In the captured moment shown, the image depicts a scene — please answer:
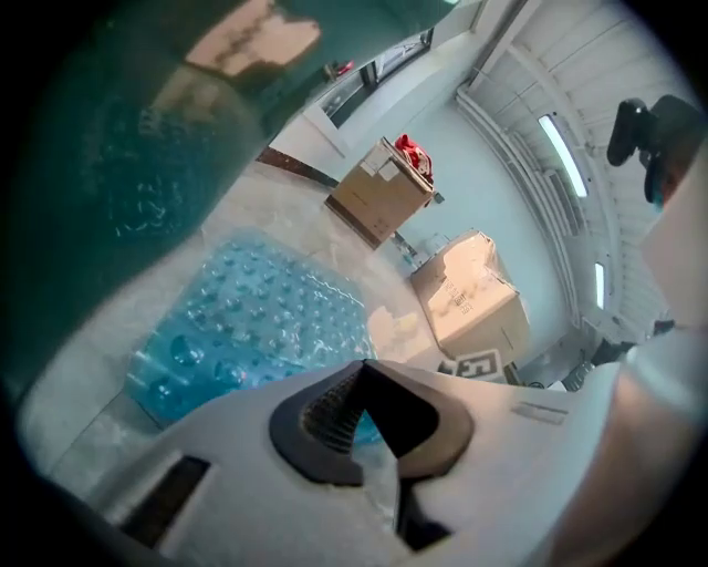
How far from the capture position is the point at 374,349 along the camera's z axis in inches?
15.61

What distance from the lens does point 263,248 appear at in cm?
34.0

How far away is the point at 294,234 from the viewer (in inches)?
18.97

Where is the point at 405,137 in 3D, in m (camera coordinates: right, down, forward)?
(0.289, -0.940, 0.862)

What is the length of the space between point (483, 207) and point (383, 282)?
9.818 ft

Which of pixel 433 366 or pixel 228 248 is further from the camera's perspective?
pixel 433 366

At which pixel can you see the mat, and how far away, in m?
(256, 322), 0.228 m

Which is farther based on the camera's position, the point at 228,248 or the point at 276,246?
the point at 276,246

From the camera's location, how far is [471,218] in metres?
2.570

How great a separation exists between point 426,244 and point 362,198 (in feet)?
7.307

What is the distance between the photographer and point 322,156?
3.479 ft

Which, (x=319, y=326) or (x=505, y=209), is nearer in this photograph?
(x=319, y=326)

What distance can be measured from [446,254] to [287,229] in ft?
3.709

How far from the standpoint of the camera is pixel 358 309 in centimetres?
46.8

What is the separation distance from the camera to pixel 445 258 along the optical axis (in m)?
1.155

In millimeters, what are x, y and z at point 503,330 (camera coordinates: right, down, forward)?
(719, 242, 670)

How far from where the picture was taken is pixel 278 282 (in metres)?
0.313

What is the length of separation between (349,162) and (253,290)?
172.5 centimetres
